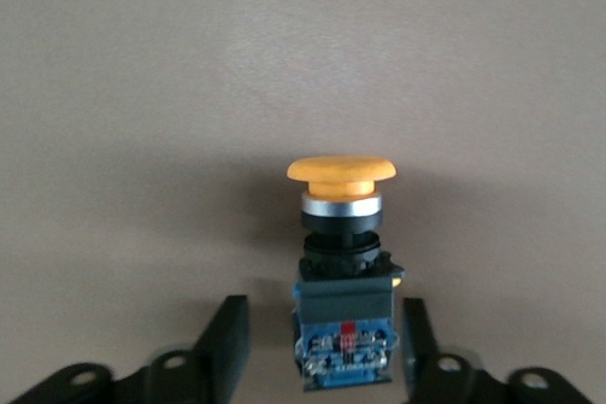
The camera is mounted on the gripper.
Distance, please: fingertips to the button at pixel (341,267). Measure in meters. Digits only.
0.021
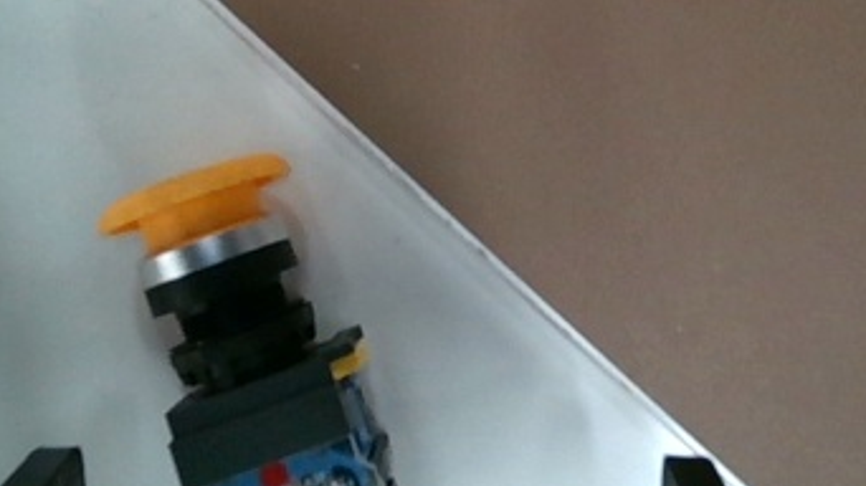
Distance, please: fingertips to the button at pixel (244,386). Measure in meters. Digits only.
0.035
